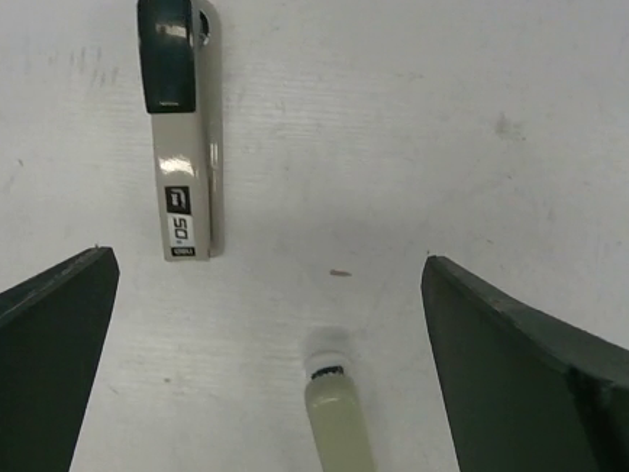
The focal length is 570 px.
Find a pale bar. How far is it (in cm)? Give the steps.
Pixel: (347, 448)
Edge pixels: (321, 463), (372, 450)
Apparent span = sqrt((372 - 321)^2 + (463 - 450)^2) = 53 px
True span ≈ 2.8 cm
Distance = focal length * true span / apparent span = 570 * 2.8 / 53 = 30.1 cm
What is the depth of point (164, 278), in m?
0.34
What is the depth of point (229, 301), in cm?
34.2
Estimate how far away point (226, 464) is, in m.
0.35
